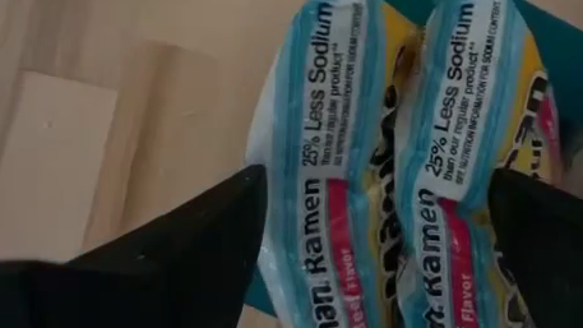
Left or right: which way must the jaws travel to line up with the packet at pixel (323, 126)?
Left
Along the tool's up/down axis, how far is the packet at pixel (323, 126) from the gripper's pointing line?
Up: 1.8 cm
